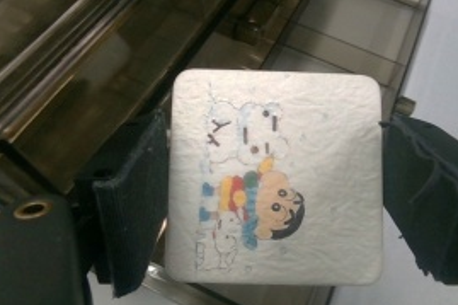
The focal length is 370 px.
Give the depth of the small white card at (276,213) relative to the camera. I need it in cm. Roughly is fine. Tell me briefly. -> The estimated depth of the small white card at (276,213) from the camera is 9 cm.
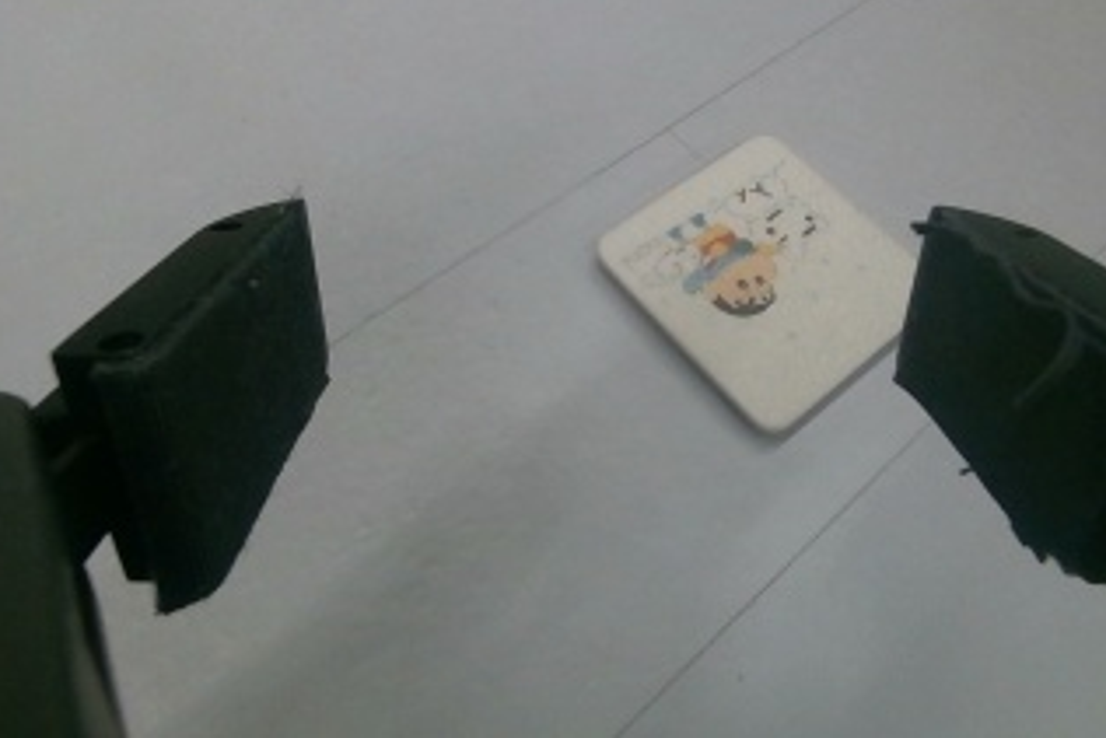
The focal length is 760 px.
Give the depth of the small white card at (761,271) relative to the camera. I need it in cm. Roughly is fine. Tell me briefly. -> The estimated depth of the small white card at (761,271) from the camera is 17 cm.
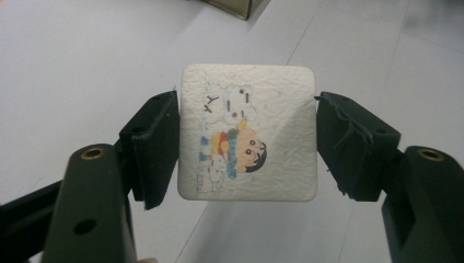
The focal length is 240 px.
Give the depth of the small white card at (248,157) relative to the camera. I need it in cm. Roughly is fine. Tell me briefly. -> The estimated depth of the small white card at (248,157) from the camera is 9 cm.
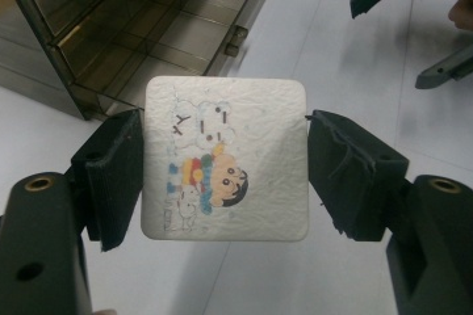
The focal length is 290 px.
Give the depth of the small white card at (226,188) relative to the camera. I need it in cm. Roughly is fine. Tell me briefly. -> The estimated depth of the small white card at (226,188) from the camera is 10 cm.
